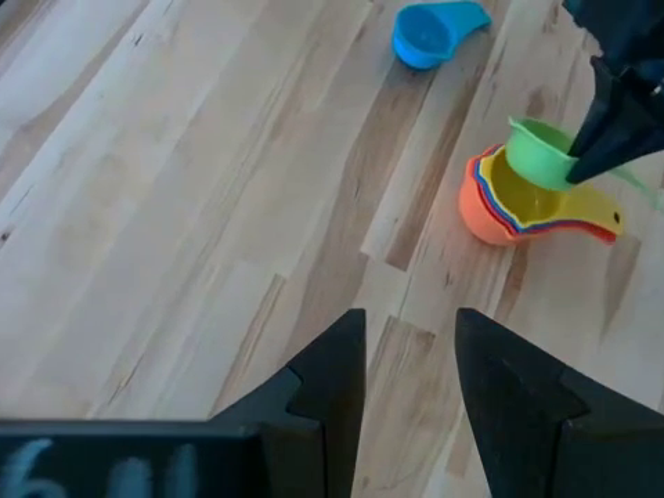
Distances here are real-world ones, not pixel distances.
The distance of pixel column 491, row 119 from pixel column 453, row 282 is about seventeen centimetres.
Comparing pixel column 154, row 246 and pixel column 358, row 89, the smaller distance from the camera belongs to pixel column 154, row 246.
When pixel column 491, row 119 and pixel column 332, row 367 are compared by distance to the camera, the closer is pixel column 332, row 367.
The photo places pixel column 453, row 282 at a depth of thirty-nine centimetres.
Pixel column 244, row 237 lies at roughly thirty-eight centimetres from the camera.
Seen from the camera, pixel column 273, row 139 lies at a depth of forty centimetres.
